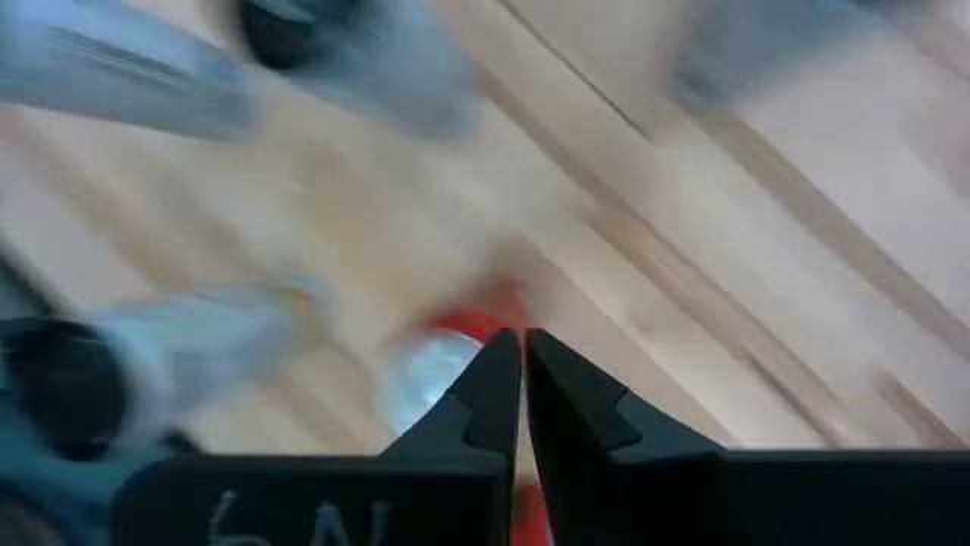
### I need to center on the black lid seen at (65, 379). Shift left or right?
left

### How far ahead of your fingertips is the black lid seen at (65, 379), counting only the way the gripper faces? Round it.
6 centimetres

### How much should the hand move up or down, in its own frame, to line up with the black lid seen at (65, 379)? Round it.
down 5 centimetres

